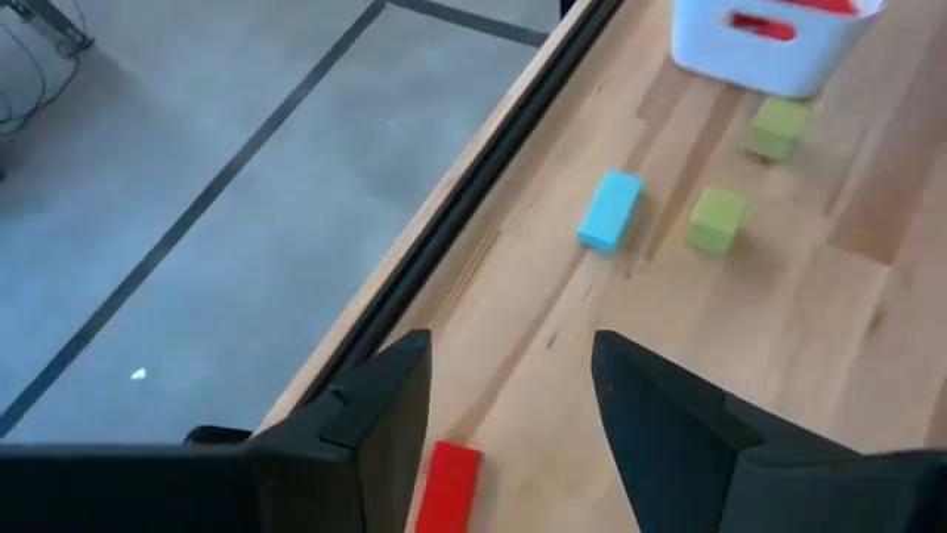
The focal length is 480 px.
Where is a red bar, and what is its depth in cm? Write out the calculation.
Pixel: (449, 484)
Edge pixels: (424, 485), (473, 496)
Size in pixels = √((473 - 424)² + (496 - 485)²) = 50 px
Actual size ≈ 3.1 cm
Depth = focal length × actual size / size in pixels = 480 × 3.1 / 50 = 29.8 cm
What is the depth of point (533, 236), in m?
0.364
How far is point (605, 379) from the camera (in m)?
0.098
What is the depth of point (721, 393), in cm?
7.6
